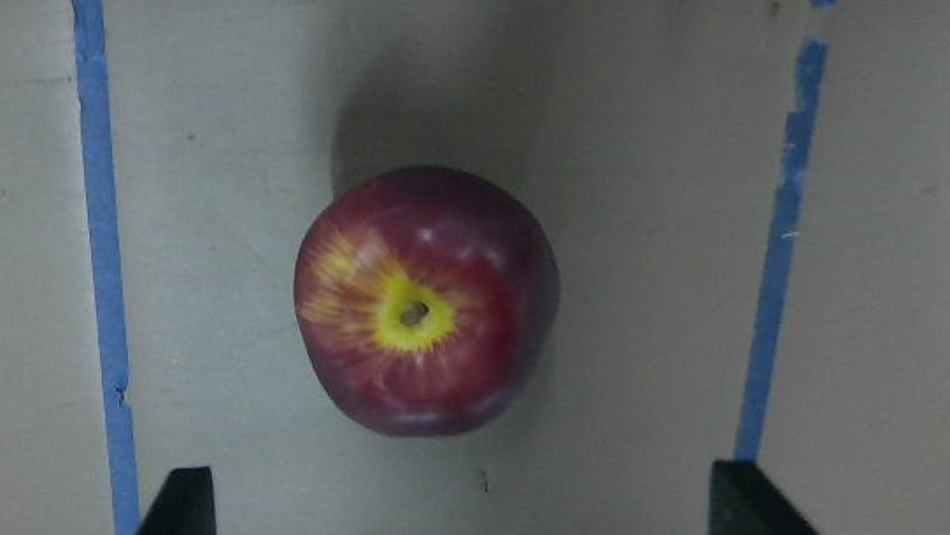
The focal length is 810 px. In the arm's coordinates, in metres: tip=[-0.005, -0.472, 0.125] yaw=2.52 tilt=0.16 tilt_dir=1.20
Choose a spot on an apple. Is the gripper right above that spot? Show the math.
Apple: at (426, 272)
Spot straight below the gripper: (434, 354)
Gap right in the picture ≈ -0.001 m
Gap up in the picture ≈ 0.022 m
Picture right, in the arm's axes = (cos(yaw), sin(yaw)) = (cos(2.52), sin(2.52)) = (-0.813, 0.582)
Picture up, in the arm's axes = (-sin(yaw), cos(yaw)) = (-0.582, -0.813)
Move = gap right × picture right + gap up × picture up = -0.001 × (-0.813, 0.582) + 0.022 × (-0.582, -0.813) = (-0.012, -0.018) m
New position = tip + move = (-0.005, -0.472) + (-0.012, -0.018) = (-0.017, -0.490) m
Length of the move = √((-0.012)² + (-0.018)²) = 0.022 m
Lined up (within 0.02 m)? 0.022 ≥ 0.02, so no
